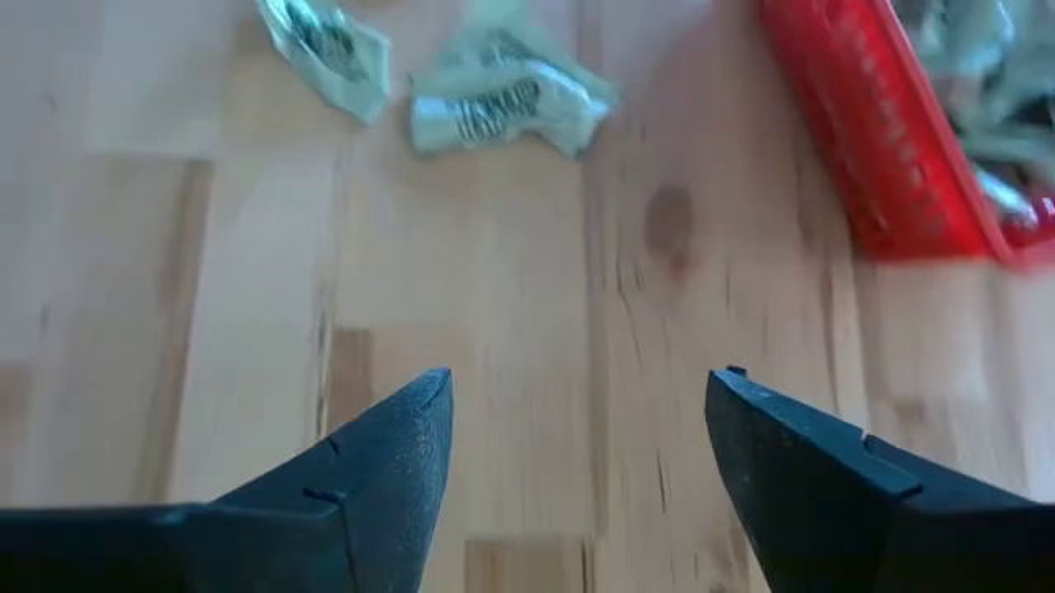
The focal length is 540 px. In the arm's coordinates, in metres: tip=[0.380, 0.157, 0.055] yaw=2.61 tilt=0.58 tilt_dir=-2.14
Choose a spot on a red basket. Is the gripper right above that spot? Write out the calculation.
Red basket: pixel (920, 213)
Going straight down, the gripper lands at: (562, 400)
Gap right in the picture ≈ 0.100 m
Gap up in the picture ≈ 0.051 m
Picture right, in the arm's axes = (cos(yaw), sin(yaw)) = (cos(2.61), sin(2.61)) = (-0.862, 0.507)
Picture up, in the arm's axes = (-sin(yaw), cos(yaw)) = (-0.507, -0.862)
Move = gap right · picture right + gap up · picture up = 0.100 · (-0.862, 0.507) + 0.051 · (-0.507, -0.862) = (-0.112, 0.007) m
Target = tip + move = (0.380, 0.157) + (-0.112, 0.007) = (0.268, 0.164) m
Distance to move = √((-0.112)² + 0.007²) = 0.112 m
Lined up (within 0.02 m)? 0.112 ≥ 0.02, so no
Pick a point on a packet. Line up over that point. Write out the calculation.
Packet: pixel (335, 50)
Going straight down, the gripper lands at: (562, 400)
Gap right in the picture ≈ -0.079 m
Gap up in the picture ≈ 0.119 m
Picture right, in the arm's axes = (cos(yaw), sin(yaw)) = (cos(2.61), sin(2.61)) = (-0.862, 0.507)
Picture up, in the arm's axes = (-sin(yaw), cos(yaw)) = (-0.507, -0.862)
Move = gap right · picture right + gap up · picture up = -0.079 · (-0.862, 0.507) + 0.119 · (-0.507, -0.862) = (0.008, -0.143) m
Target = tip + move = (0.380, 0.157) + (0.008, -0.143) = (0.388, 0.014) m
Distance to move = √(0.008² + (-0.143)²) = 0.143 m
Lined up already (within 0.02 m)? 0.143 ≥ 0.02, so no
